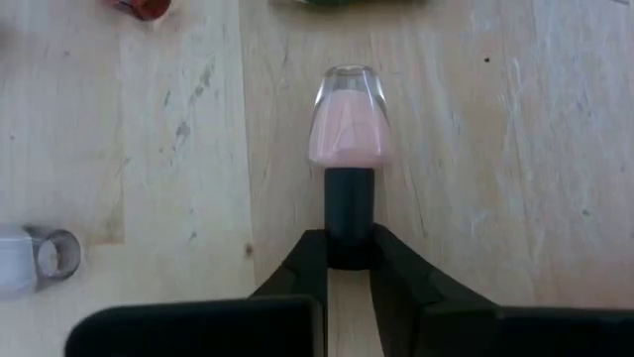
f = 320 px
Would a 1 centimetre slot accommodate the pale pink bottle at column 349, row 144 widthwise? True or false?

False.

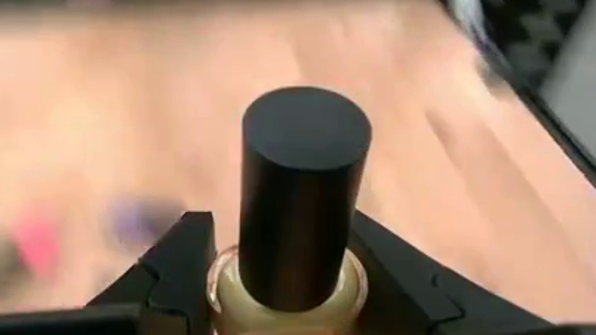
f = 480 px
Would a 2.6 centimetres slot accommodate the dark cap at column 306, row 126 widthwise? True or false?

True.

